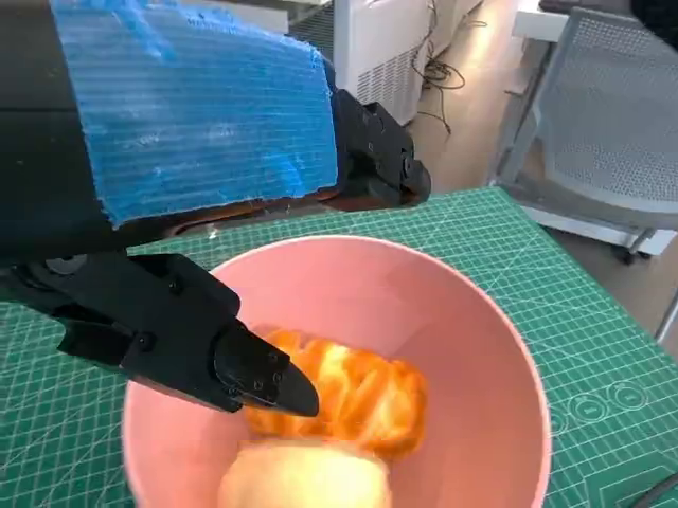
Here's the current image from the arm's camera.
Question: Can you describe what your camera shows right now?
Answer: My black gripper, with blue tape on one part, is over a pink bowl holding a glossy orange-brown bread-like item and a paler one. The bowl sits on a green mat with a grid pattern. Behind it are a grey mesh chair, some white equipment and loose cables on the floor.

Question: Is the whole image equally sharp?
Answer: No, the pale item at the bottom of the view looks blurrier than the mat's grid lines.

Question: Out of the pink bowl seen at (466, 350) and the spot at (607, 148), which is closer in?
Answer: the pink bowl seen at (466, 350)

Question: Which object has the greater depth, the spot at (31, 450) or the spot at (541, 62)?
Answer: the spot at (541, 62)

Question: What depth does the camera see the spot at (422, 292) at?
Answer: 276 mm

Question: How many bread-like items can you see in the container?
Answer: Two

